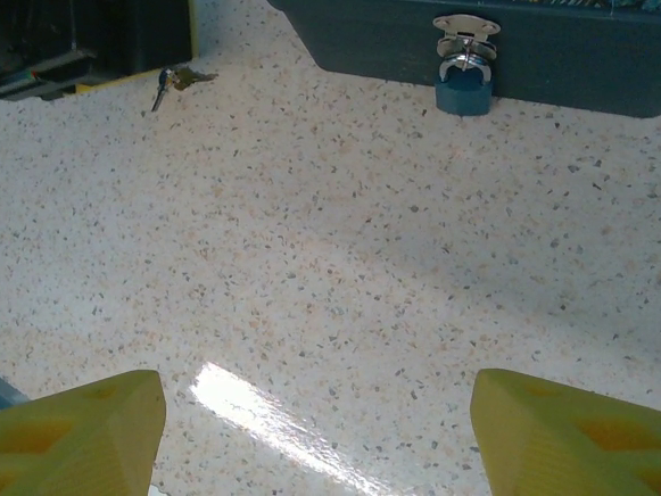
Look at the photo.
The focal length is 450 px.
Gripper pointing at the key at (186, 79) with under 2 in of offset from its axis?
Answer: no
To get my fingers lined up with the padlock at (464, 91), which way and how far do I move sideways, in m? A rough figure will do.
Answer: right by 0.06
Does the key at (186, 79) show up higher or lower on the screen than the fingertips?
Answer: higher
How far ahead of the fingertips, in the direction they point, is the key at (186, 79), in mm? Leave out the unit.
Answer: 212
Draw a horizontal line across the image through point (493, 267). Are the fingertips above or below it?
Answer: below
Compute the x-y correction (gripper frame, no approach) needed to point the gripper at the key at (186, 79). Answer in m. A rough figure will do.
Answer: left by 0.08, up by 0.03
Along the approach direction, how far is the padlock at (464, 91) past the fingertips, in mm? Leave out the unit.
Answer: 128
